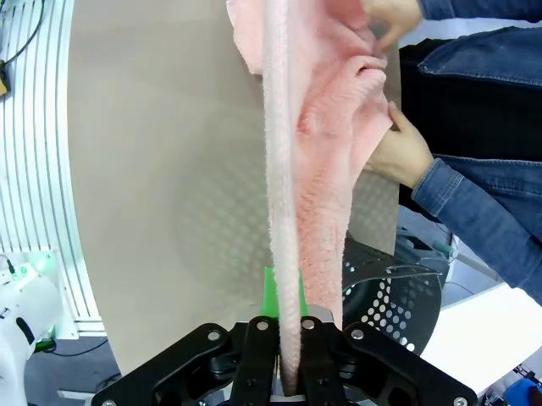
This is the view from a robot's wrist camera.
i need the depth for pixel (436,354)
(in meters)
Approximately 0.754m
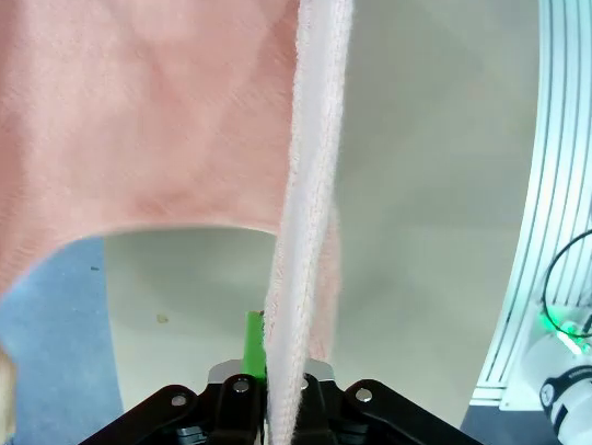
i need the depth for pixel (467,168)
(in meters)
Approximately 0.464m
